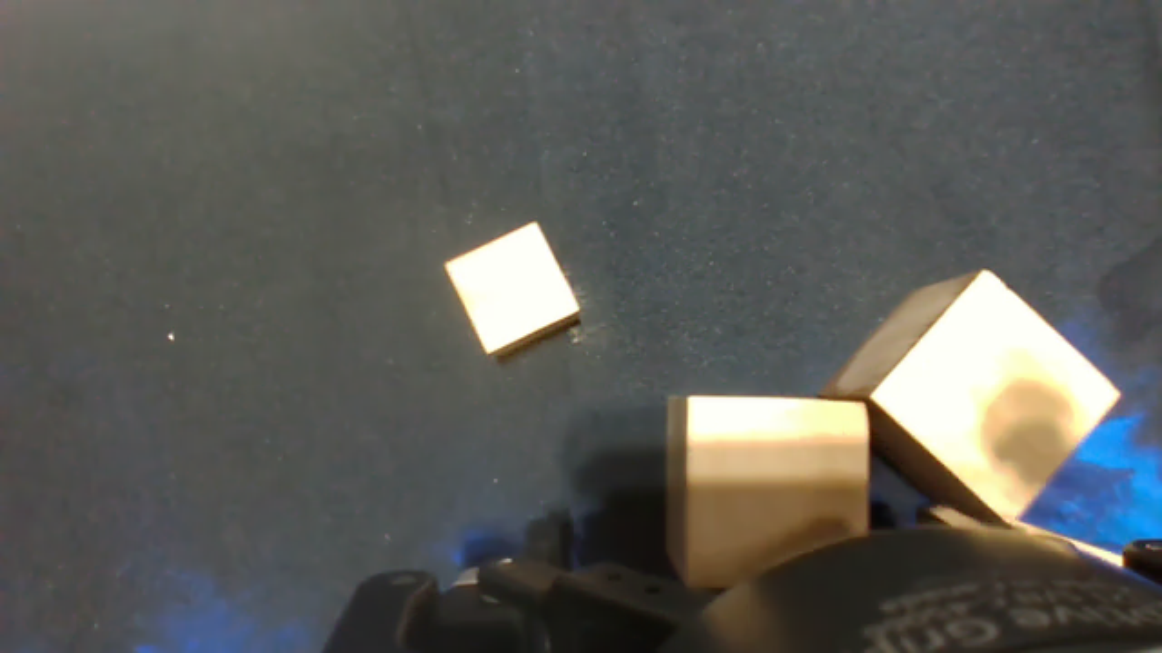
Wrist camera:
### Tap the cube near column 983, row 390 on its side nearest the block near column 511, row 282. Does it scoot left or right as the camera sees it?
right

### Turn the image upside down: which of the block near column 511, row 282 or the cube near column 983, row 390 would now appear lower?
the block

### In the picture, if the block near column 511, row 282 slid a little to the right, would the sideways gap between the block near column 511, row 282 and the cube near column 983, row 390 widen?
no

